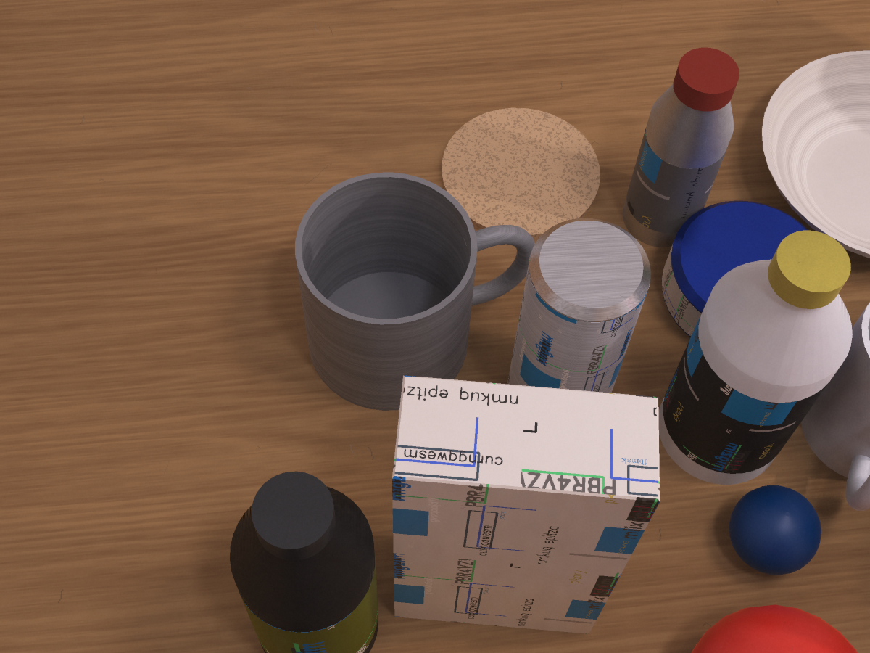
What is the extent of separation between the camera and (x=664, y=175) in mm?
609

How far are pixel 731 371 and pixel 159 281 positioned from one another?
12.59 inches

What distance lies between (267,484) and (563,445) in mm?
110

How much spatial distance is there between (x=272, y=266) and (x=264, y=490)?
0.246 meters

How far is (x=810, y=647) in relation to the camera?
478 millimetres

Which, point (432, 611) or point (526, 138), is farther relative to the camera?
point (526, 138)

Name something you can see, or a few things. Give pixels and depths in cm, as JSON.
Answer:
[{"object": "can", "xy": [579, 306], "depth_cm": 48.6}, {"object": "bottle", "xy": [757, 360], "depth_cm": 49.1}]

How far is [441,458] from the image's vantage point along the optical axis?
1.327 ft

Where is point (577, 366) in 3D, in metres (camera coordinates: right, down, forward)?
(0.065, 0.018, 0.523)

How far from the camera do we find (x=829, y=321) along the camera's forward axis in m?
0.483

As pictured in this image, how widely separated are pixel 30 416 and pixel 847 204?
474 mm

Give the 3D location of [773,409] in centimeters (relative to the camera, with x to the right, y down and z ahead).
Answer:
(15.1, 3.7, 51.3)

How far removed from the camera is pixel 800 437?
0.606 meters

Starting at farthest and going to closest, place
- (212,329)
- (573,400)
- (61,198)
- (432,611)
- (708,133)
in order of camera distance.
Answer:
1. (61,198)
2. (212,329)
3. (708,133)
4. (432,611)
5. (573,400)

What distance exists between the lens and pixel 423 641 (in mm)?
548

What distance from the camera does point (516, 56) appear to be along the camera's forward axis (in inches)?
28.84

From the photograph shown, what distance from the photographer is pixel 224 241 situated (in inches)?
25.87

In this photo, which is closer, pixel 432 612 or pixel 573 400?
pixel 573 400
